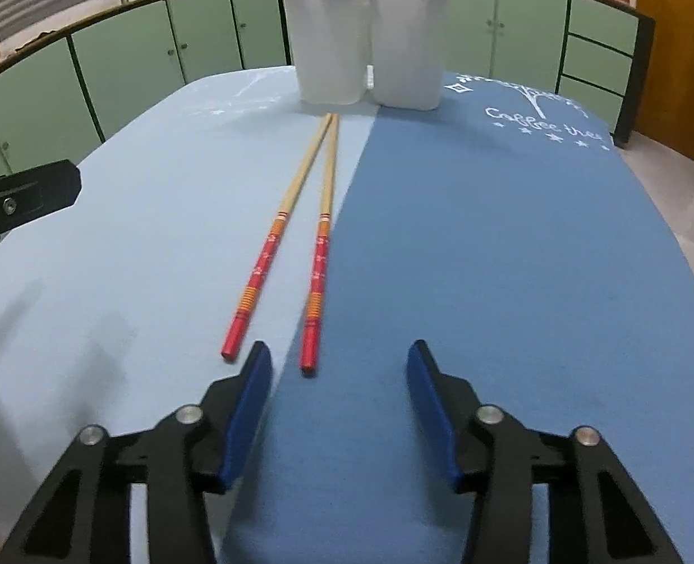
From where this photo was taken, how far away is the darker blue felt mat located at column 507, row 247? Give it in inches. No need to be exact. 7 in.
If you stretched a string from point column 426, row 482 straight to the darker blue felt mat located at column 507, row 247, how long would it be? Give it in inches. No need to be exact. 5 in.
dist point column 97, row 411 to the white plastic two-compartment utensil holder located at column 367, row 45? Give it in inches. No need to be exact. 13 in.
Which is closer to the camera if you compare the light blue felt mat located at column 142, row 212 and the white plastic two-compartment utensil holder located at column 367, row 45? The light blue felt mat.
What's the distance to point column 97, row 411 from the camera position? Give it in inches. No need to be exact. 4 in.
